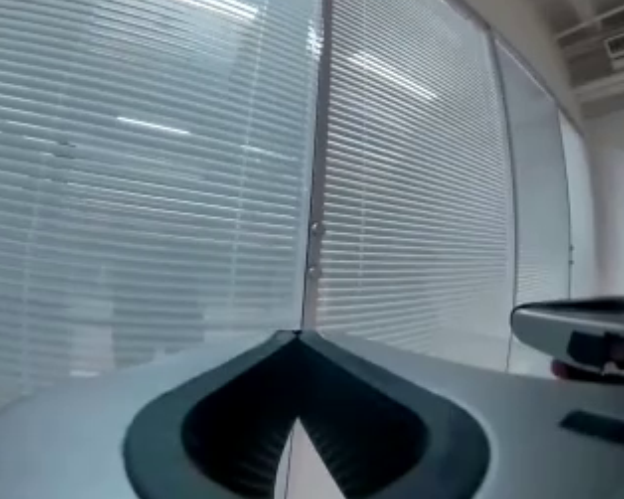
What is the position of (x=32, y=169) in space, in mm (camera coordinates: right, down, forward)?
(-473, -115, 377)

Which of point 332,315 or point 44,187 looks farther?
point 332,315

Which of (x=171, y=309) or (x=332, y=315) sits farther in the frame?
(x=332, y=315)

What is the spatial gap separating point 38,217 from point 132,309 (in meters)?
0.227

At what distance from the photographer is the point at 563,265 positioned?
159.2cm

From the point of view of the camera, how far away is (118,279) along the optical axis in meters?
0.469

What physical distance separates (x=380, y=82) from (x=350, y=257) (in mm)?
495

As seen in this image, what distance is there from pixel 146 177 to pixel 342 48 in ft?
1.943

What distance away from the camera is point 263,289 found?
2.003 feet

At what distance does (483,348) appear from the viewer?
1076 millimetres

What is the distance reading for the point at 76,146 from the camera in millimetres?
412

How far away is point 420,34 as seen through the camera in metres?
0.845

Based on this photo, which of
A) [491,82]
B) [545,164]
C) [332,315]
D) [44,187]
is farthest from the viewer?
[545,164]

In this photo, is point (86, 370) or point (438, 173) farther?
point (438, 173)

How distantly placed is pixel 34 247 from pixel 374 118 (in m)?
0.805

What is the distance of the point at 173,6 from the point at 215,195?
42.4 cm

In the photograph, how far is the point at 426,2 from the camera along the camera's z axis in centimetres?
87.3

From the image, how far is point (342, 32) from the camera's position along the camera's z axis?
67.4 cm

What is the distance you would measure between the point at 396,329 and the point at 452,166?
1.805 feet

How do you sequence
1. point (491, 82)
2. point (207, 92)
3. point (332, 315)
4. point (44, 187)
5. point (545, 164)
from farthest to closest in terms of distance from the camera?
point (545, 164), point (491, 82), point (332, 315), point (207, 92), point (44, 187)

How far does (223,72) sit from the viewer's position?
534 millimetres

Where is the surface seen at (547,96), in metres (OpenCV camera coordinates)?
(1.580, -0.933, 1.532)

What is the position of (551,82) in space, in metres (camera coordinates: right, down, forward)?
(1.703, -1.078, 1.576)
